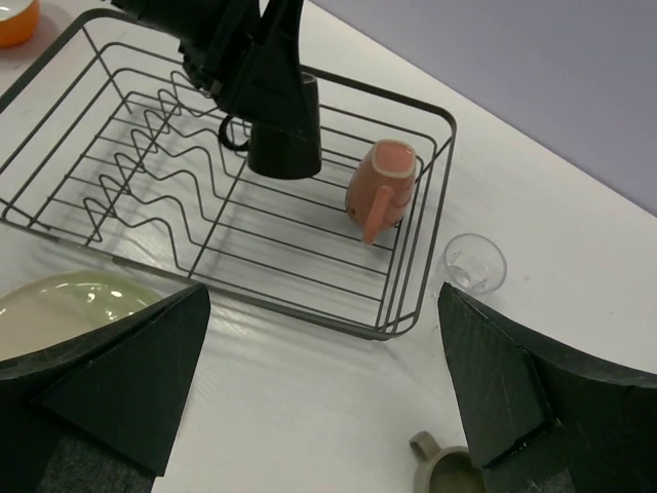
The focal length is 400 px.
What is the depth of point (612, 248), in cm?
50.2
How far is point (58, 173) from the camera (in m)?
0.452
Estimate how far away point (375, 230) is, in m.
0.396
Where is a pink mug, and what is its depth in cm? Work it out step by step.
Position in the image: (382, 185)
Opposite edges: (362, 226), (404, 143)
Apparent size = sqrt((404 - 362)**2 + (226 - 143)**2) = 93 px
Actual size ~ 9.3 cm
Distance from the camera = focal length * actual size / apparent size = 400 * 9.3 / 93 = 40.0 cm
